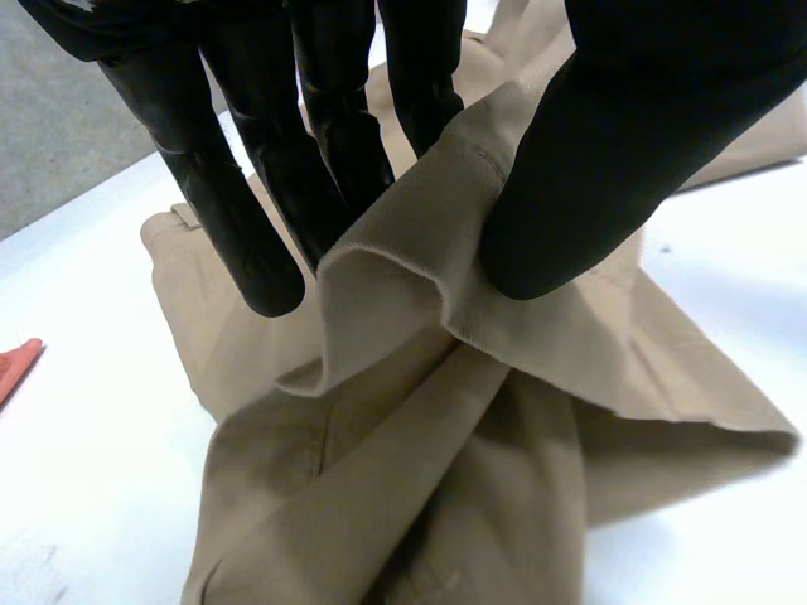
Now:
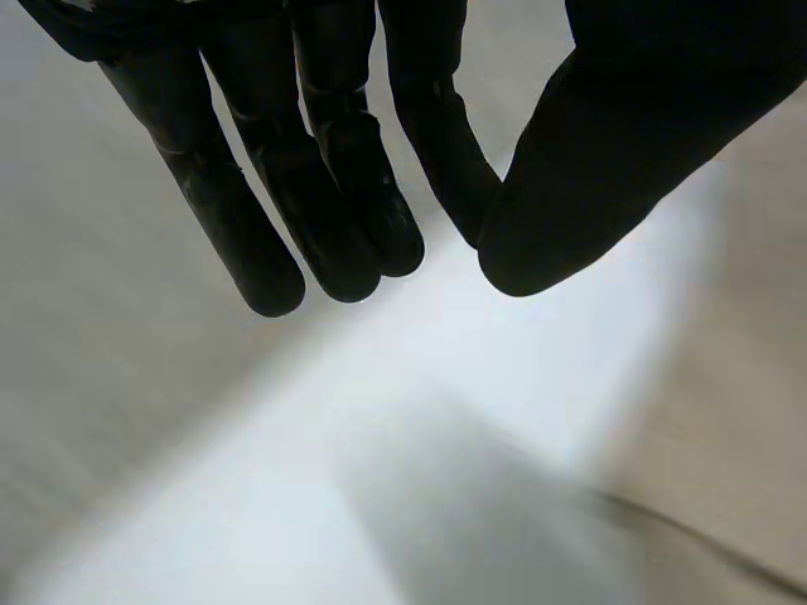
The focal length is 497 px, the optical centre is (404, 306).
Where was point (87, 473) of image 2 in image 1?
out of view
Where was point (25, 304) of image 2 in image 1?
out of view
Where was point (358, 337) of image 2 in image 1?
[126, 195]
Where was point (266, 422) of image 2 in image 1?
[26, 256]
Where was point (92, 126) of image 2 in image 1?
out of view
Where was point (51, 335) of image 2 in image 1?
out of view
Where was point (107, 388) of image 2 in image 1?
out of view
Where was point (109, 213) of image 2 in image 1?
out of view
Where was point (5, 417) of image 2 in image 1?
out of view
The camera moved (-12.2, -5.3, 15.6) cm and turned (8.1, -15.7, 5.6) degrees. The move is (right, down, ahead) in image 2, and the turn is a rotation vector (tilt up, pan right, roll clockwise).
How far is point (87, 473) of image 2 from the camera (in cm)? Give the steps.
Same point in image 1: out of view, so can't triangulate
Depth by eye ≈ 51.7 cm
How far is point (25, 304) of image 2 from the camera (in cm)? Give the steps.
Same point in image 1: out of view, so can't triangulate
Depth by eye ≈ 47.1 cm
